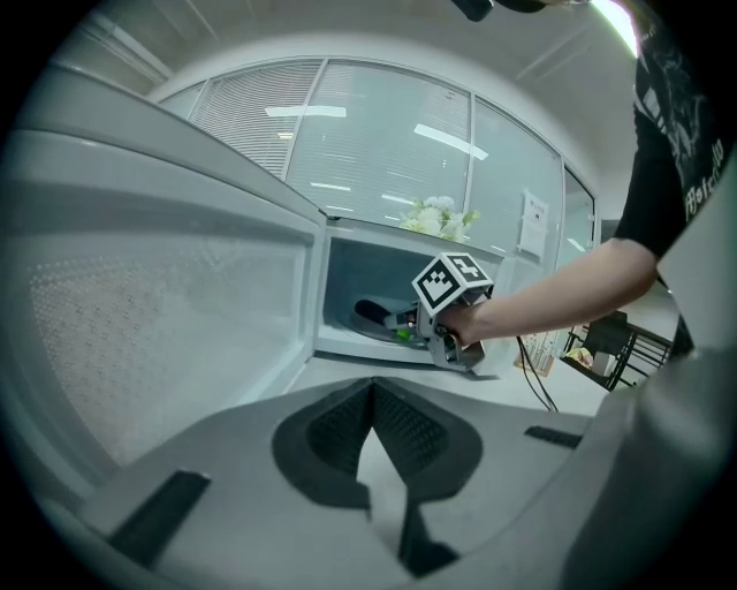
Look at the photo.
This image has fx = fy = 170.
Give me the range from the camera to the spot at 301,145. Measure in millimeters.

785

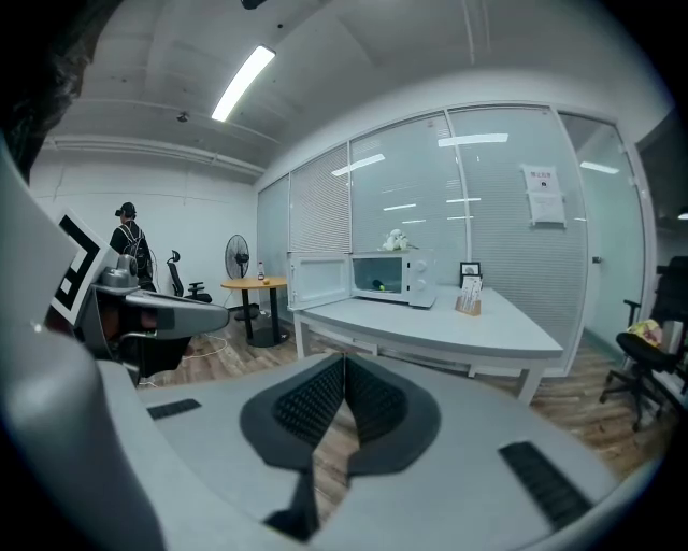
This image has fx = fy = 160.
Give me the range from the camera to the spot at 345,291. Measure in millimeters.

861

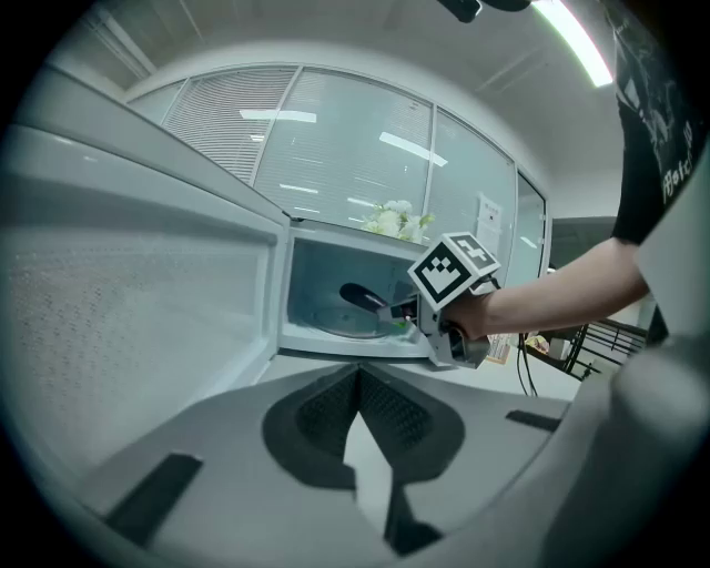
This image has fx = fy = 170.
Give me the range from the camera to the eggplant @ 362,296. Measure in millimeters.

334

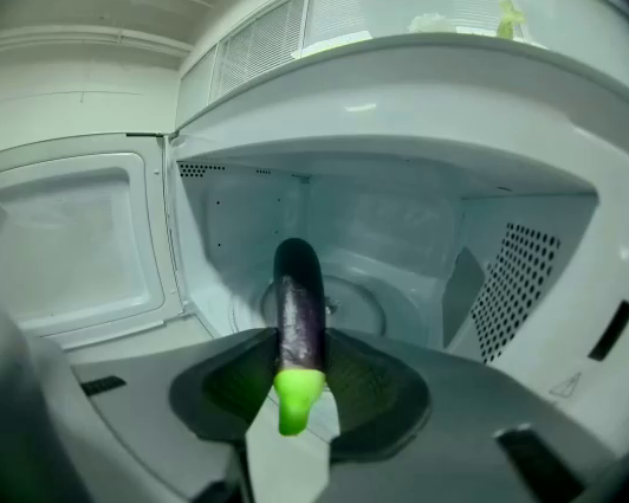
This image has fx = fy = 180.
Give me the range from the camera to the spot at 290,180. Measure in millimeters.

318

